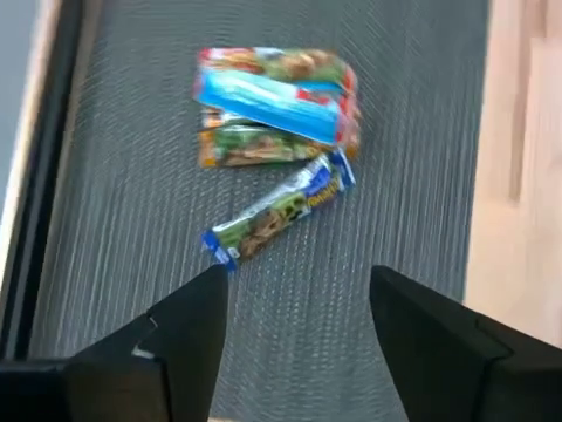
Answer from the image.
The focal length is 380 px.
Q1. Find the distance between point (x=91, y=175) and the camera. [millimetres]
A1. roughly 317 mm

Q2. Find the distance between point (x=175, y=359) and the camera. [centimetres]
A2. roughly 6 cm

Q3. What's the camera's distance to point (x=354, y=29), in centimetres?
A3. roughly 35 cm

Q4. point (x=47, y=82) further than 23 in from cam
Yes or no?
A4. no

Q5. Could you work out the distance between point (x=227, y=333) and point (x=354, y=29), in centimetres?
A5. roughly 29 cm

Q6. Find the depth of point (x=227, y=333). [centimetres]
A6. roughly 31 cm

